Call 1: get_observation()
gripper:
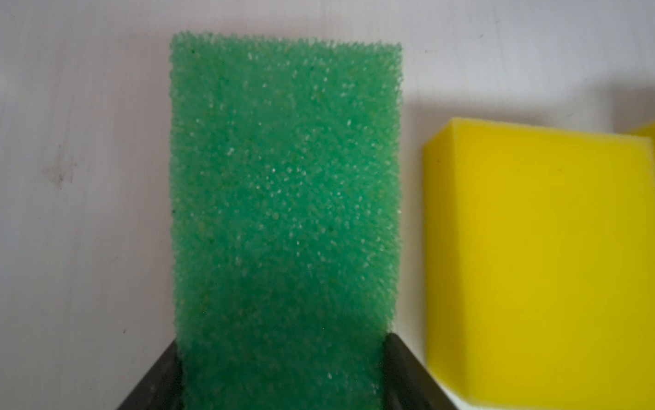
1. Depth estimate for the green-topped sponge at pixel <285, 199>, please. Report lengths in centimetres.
8.4
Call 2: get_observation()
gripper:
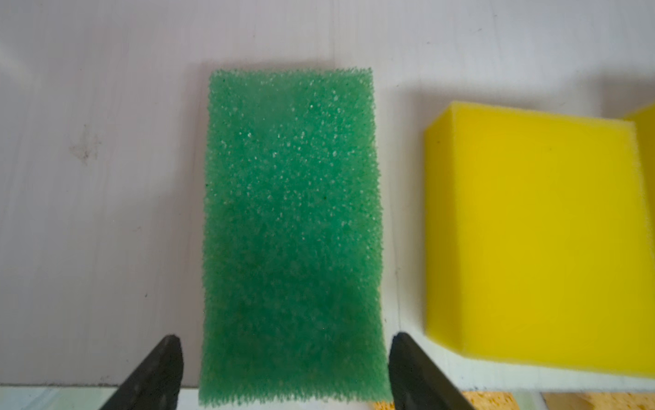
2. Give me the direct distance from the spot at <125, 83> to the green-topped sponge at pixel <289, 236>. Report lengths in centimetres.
10.5
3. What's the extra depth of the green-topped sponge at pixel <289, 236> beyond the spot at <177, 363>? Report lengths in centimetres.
2.2
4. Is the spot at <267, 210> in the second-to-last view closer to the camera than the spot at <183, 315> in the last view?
yes
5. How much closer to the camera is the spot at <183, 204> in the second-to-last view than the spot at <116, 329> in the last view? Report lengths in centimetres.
4.0
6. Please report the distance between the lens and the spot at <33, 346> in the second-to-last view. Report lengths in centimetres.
10.7
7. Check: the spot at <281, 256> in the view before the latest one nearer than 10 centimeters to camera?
yes
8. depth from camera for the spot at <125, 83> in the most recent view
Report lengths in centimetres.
13.3
